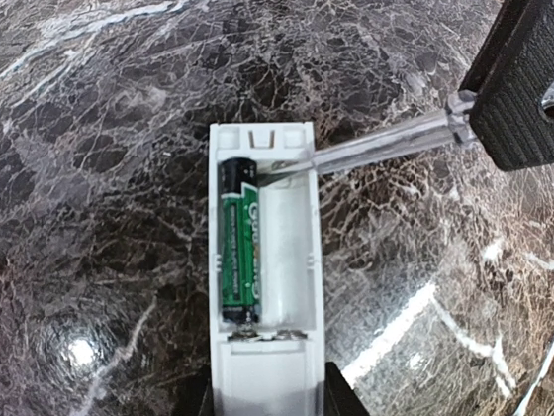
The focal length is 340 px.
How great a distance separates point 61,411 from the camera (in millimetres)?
85

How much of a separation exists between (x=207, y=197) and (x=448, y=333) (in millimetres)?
103

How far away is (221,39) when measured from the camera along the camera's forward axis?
124 millimetres

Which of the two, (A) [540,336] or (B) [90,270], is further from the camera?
(A) [540,336]

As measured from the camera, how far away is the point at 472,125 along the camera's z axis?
5.9cm

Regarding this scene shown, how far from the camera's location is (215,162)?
89 mm

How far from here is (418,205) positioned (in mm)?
122

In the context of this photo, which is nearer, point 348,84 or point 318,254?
point 318,254

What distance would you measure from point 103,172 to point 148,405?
79mm

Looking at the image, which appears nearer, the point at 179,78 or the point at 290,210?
the point at 290,210

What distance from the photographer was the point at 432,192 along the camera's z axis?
124mm

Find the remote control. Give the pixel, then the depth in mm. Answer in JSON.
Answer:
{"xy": [265, 361], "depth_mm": 79}

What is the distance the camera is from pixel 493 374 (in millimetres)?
112

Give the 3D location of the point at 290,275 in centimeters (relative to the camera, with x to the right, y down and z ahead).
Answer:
(0.4, 1.8, 9.0)

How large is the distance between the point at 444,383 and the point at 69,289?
5.49 inches

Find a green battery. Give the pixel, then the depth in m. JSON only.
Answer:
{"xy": [240, 247], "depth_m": 0.080}

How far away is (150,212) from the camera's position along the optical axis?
0.345 ft

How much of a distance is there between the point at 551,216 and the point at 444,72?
0.302ft

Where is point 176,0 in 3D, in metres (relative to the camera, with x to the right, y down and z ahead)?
(-0.043, -0.091, 0.125)
